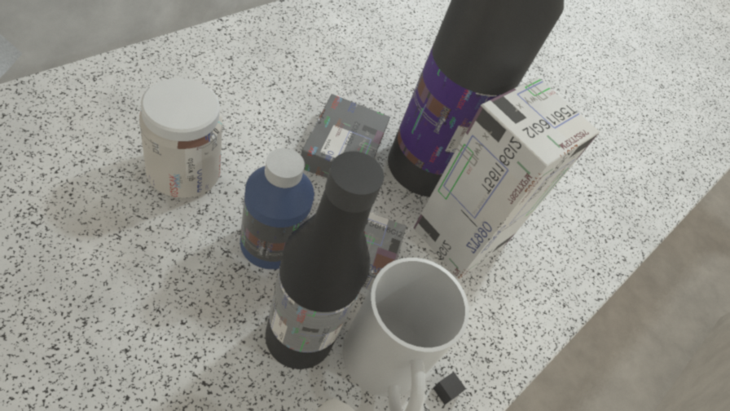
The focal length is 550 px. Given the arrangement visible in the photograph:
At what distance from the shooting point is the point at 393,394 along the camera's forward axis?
443mm

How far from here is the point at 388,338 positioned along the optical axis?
390 millimetres

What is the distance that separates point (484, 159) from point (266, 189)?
180 mm

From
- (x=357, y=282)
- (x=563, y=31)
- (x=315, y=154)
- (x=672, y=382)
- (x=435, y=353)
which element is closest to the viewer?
(x=357, y=282)

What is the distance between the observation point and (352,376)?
0.470 metres

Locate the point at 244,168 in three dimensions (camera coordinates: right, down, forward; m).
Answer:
(-0.126, -0.038, 0.574)

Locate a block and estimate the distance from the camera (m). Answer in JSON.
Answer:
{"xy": [449, 388], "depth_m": 0.469}

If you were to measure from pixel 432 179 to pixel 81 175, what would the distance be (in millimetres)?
346

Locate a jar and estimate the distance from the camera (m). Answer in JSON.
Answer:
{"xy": [181, 137], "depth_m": 0.465}

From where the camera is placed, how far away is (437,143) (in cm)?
54.3

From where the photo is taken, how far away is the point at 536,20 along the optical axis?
42.8cm

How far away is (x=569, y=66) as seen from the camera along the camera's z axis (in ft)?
2.691

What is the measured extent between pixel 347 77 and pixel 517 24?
300mm

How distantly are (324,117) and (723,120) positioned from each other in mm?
629

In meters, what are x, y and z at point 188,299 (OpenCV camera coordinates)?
(-0.153, 0.082, 0.479)

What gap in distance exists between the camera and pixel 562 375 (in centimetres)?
127.3

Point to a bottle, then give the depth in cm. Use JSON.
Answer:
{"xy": [324, 265], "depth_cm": 34.2}

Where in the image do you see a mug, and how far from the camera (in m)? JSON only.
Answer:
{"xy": [414, 318], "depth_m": 0.495}

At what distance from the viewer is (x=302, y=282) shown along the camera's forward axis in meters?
0.354

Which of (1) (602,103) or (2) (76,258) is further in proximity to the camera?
(1) (602,103)

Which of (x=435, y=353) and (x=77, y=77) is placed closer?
(x=435, y=353)
